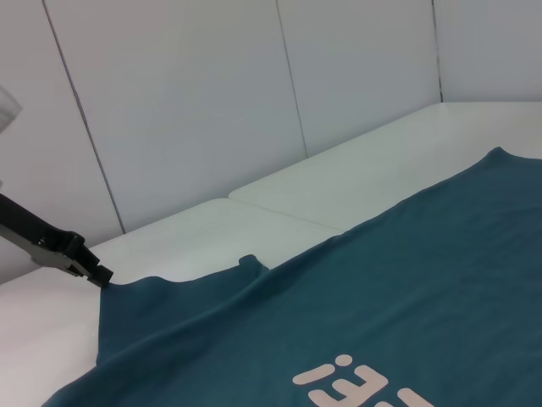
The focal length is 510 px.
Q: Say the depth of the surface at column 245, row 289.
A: approx. 52.7 cm
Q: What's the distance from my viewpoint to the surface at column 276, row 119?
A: approx. 96.7 cm
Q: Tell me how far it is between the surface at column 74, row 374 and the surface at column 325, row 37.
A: approx. 74.5 cm
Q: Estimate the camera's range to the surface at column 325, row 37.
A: approx. 98.1 cm
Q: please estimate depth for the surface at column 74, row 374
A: approx. 48.3 cm
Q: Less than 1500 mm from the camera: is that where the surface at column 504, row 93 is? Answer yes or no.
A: yes
